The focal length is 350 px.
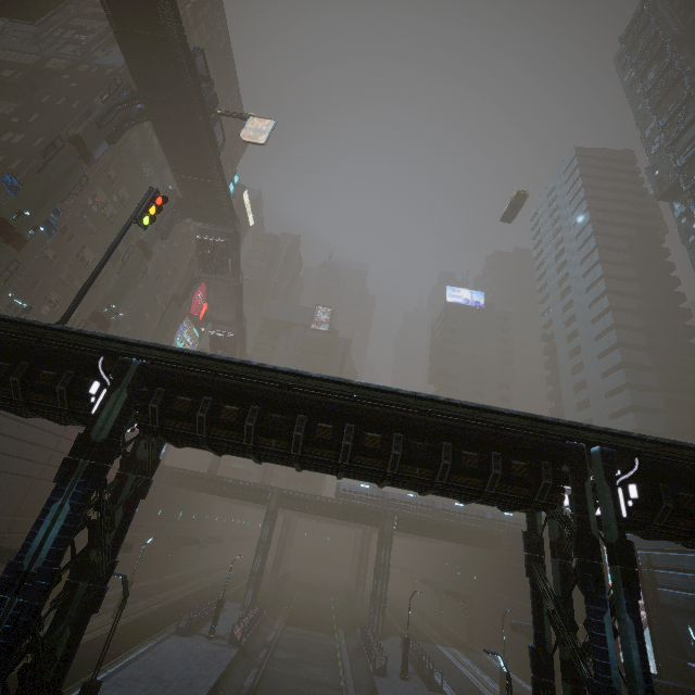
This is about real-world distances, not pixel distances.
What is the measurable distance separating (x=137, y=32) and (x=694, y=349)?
7012 centimetres

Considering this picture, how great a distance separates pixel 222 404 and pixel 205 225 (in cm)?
3999

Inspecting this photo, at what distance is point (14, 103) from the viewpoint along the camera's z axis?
34062 mm

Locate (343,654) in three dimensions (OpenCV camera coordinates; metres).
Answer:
(-0.33, 26.72, 30.27)

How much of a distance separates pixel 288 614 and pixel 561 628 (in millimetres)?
45055

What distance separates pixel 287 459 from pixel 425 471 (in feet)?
12.9

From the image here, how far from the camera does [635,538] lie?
891 inches

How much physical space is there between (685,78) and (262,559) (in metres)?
72.7

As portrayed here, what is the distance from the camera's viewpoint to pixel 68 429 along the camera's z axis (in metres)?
24.7

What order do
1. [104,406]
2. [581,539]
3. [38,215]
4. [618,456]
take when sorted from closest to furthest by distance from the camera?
[581,539] < [104,406] < [618,456] < [38,215]

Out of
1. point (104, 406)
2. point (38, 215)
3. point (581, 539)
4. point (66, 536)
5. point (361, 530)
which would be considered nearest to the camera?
point (66, 536)

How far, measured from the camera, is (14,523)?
21.8m

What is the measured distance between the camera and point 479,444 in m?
9.58

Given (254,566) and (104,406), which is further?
(254,566)

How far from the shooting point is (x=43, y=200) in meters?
24.7

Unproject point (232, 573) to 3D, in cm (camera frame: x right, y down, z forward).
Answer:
(-1890, 3734, 5731)

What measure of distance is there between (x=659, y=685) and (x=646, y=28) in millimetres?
76959

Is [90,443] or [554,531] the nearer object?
[90,443]

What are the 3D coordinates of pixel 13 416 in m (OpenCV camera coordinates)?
(-19.62, 4.05, 20.42)

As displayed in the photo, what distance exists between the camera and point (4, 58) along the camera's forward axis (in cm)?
3500

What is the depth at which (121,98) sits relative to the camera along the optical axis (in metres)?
28.9

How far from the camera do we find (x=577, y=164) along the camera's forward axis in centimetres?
6544
